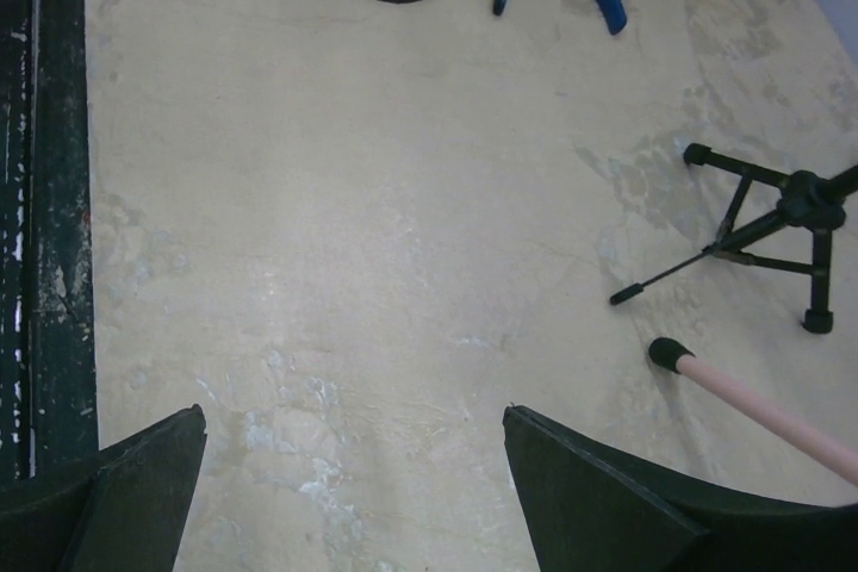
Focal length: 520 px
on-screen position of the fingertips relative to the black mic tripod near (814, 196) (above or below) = below
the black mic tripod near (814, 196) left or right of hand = right
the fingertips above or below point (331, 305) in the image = below
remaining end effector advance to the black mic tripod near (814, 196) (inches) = 6.9
